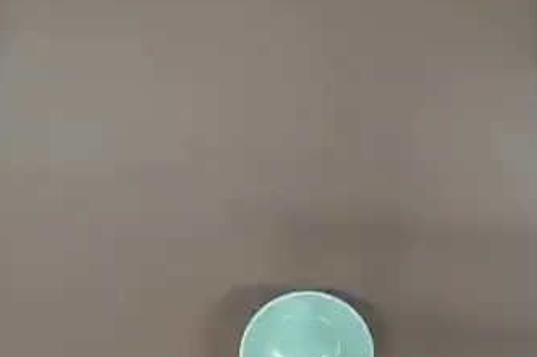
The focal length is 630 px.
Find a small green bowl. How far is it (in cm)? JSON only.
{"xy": [306, 346], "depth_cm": 59.8}
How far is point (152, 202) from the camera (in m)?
0.601
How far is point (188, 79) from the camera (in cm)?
58.7
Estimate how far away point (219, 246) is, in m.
0.606
